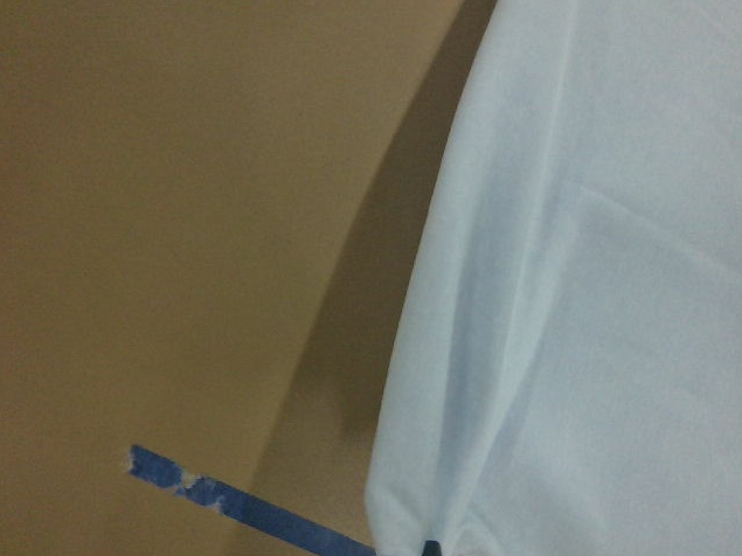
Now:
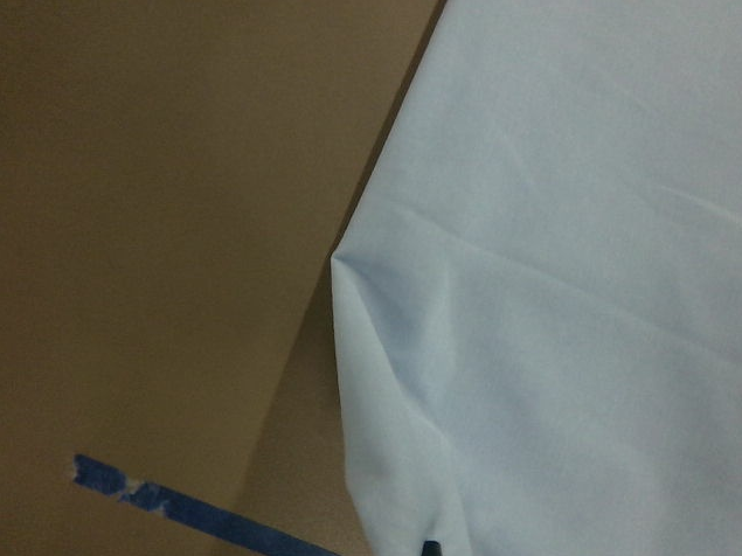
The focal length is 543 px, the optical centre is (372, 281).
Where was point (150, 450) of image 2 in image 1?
[206, 443]
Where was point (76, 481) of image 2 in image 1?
[132, 473]
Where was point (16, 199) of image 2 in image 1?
[77, 185]
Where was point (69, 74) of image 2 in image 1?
[131, 57]
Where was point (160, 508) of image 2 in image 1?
[216, 504]
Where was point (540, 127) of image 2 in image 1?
[615, 116]
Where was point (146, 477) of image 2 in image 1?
[202, 471]
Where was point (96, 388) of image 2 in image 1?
[153, 379]
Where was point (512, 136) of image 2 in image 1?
[585, 125]
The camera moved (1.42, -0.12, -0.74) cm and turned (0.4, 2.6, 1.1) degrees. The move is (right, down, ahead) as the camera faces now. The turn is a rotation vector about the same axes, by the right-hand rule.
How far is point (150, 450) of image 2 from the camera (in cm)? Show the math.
In image 1: (206, 443)
Lens distortion: small
With the camera's turn undone = (206, 443) rotated by (-0.4, -2.6, -1.1) degrees = (182, 453)
Parallax in x = 182 − 150 = 32 px
Pixels from centre = 182 − 372 = -190 px
Depth = (focal length × move right − pixels from centre × move ahead) / parallax = (543 × 1.42 − (-190) × (-0.74)) / 32 = (771.06 − 140.6) / 32 = 630.46 / 32 = 19.7 cm
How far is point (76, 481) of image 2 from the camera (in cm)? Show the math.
In image 1: (132, 473)
Lens distortion: small
With the camera's turn undone = (132, 473) rotated by (-0.4, -2.6, -1.1) degrees = (105, 486)
Parallax in x = 105 − 76 = 29 px
Pixels from centre = 105 − 372 = -267 px
Depth = (focal length × move right − pixels from centre × move ahead) / parallax = (543 × 1.42 − (-267) × (-0.74)) / 29 = (771.06 − 197.58) / 29 = 573.48 / 29 = 19.8 cm
